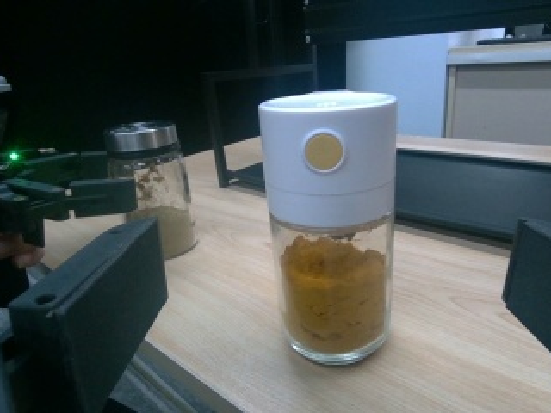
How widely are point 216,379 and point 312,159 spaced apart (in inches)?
4.55

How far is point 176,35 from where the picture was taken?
1.42 metres

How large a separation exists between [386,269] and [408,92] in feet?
5.55

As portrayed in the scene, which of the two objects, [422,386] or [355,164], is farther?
[422,386]

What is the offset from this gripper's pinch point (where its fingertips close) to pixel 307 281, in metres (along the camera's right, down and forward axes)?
(-0.003, 0.025, 0.046)

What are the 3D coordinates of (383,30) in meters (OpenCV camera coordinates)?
(0.131, -0.215, 0.446)

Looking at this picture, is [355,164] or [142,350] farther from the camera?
[142,350]

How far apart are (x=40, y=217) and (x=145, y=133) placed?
8.4 centimetres

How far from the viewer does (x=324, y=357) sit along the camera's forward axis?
0.555 feet

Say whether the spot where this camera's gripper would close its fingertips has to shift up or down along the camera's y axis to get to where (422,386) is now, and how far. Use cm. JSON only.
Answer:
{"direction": "down", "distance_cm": 7.2}

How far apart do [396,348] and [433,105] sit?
1648 mm

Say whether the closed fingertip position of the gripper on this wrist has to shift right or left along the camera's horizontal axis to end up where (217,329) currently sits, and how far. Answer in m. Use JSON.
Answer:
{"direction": "left", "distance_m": 0.048}

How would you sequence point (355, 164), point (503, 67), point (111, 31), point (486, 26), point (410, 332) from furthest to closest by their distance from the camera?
point (503, 67) > point (111, 31) > point (486, 26) > point (410, 332) > point (355, 164)

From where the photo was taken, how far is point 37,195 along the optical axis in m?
0.24

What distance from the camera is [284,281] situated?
0.17 meters

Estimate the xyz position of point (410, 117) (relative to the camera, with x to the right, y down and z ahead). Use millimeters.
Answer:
(628, -411, 1695)

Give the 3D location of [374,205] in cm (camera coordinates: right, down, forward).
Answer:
(3.8, 0.0, 14.1)

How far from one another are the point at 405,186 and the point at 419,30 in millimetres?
192

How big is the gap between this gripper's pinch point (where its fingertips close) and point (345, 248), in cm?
3.9

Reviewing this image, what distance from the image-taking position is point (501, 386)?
15.4 centimetres

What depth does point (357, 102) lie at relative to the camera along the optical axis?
137mm

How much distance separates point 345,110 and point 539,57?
5.169 ft

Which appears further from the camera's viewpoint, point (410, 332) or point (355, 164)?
point (410, 332)

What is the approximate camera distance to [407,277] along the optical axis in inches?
9.38

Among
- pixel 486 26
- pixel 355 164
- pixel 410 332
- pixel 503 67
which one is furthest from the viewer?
pixel 503 67

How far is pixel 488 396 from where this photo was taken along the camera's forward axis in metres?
0.15

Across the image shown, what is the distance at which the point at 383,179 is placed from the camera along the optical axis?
0.14m
